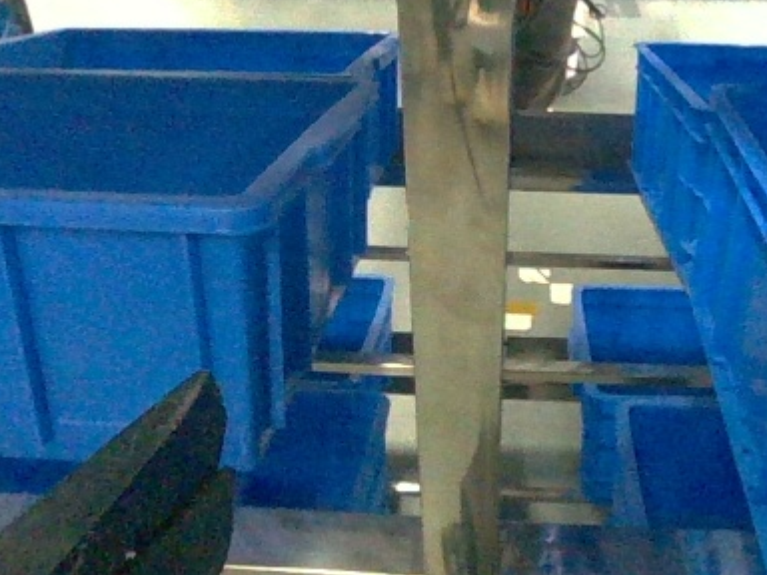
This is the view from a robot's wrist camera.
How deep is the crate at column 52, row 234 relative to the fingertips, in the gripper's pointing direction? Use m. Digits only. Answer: 0.277
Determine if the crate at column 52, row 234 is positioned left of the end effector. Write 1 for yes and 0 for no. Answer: 1
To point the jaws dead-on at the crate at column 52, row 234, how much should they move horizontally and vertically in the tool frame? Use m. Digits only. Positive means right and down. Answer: (-0.233, 0.157)
